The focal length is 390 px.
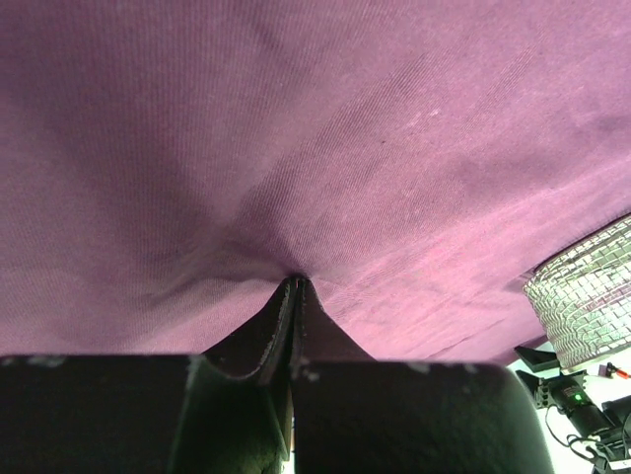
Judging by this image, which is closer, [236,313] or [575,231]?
[236,313]

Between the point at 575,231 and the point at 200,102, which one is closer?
the point at 200,102

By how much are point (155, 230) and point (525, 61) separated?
9.7 cm

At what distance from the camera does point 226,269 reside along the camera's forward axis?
0.122 metres

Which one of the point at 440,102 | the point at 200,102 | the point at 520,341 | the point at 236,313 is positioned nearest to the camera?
the point at 200,102

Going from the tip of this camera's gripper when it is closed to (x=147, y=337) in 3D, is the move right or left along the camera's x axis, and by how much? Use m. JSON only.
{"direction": "left", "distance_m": 0.056}

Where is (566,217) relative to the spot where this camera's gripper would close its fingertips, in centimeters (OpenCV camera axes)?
(14.3, -3.0, 6.0)

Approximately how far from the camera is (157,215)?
0.089m

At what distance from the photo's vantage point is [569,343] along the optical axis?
0.259 meters

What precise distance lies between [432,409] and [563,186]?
0.565 ft

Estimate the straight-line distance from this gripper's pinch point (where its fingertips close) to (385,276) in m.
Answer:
0.051

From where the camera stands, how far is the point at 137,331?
0.135 metres

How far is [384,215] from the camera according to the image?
0.427 feet

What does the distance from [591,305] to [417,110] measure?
0.776ft

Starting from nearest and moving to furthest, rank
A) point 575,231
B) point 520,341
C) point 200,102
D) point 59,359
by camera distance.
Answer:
point 59,359, point 200,102, point 575,231, point 520,341

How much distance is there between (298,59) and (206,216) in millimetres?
45

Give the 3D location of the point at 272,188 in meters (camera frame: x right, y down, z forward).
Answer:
(-0.010, -0.013, 0.096)

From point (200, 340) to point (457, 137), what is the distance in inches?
5.00

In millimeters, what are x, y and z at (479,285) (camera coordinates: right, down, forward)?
(116, 31, 270)

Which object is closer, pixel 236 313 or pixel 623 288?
pixel 236 313

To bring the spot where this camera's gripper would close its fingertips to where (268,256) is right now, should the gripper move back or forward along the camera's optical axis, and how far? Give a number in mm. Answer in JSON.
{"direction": "back", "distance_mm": 25}

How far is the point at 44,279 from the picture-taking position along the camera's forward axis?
9.4cm

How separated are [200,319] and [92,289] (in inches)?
1.91

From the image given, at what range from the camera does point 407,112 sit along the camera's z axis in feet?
0.297

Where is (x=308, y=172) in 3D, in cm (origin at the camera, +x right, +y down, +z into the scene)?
(-0.1, -1.7, 9.6)

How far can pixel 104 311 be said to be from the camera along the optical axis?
116 mm

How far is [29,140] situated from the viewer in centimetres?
6.3
